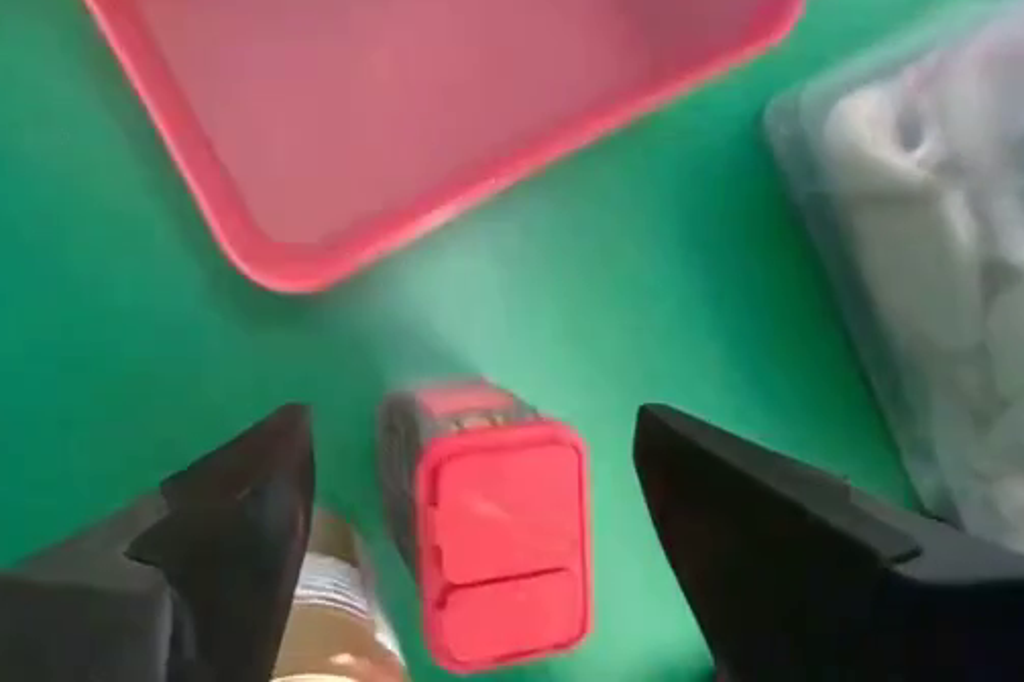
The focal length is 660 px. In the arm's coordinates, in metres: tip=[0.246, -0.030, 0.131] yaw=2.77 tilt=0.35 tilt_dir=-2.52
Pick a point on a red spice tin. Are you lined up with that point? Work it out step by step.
Red spice tin: pixel (499, 548)
Going straight down, the gripper lands at: (384, 347)
Offset right in the picture: about 0.013 m
Offset up in the picture: about -0.034 m
Picture right, in the arm's axes = (cos(yaw), sin(yaw)) = (cos(2.77), sin(2.77)) = (-0.932, 0.363)
Picture up, in the arm's axes = (-sin(yaw), cos(yaw)) = (-0.363, -0.932)
Move = offset right * picture right + offset up * picture up = 0.013 * (-0.932, 0.363) + (-0.034) * (-0.363, -0.932) = (0.000, 0.036) m
New position = tip + move = (0.246, -0.030) + (0.000, 0.036) = (0.246, 0.006) m
Length of the move = sqrt(0.000^2 + 0.036^2) = 0.036 m
Lined up (within 0.02 m)? 0.036 >= 0.02, so no
